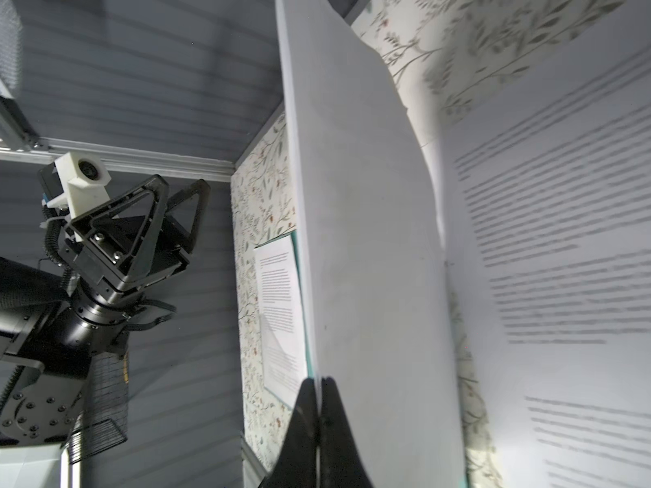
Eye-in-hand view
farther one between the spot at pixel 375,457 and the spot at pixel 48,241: the spot at pixel 48,241
